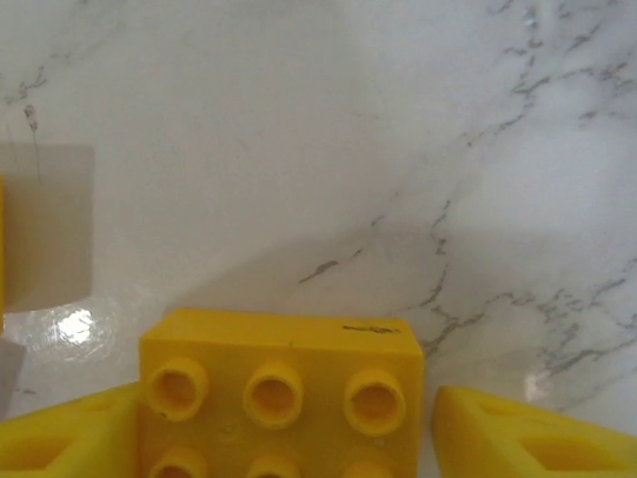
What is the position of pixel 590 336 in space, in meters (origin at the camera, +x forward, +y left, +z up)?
(0.093, -0.053, -0.019)

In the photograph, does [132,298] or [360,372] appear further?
[132,298]

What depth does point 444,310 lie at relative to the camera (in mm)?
94

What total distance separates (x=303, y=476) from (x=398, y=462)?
0.016 metres

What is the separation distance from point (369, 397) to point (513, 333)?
36 millimetres

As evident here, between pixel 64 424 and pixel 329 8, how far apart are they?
0.086 meters

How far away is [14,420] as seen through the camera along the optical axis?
7.1cm

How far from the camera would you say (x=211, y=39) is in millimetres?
90

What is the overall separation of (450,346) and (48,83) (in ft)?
0.322

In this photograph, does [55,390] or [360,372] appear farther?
[55,390]

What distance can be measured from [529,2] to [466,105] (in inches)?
0.85

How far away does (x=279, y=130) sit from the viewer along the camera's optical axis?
9.1 cm

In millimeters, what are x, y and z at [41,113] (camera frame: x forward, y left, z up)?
(93, 58, 26)

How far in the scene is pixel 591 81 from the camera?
0.088 metres

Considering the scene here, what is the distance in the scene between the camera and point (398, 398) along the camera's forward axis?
0.073 m

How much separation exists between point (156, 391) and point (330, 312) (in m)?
0.036

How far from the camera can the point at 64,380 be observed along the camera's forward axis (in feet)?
0.324

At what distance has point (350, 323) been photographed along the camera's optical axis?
91 mm

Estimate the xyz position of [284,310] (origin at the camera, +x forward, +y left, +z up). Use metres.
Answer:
(0.095, 0.007, -0.015)

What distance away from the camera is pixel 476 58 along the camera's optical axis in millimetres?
88
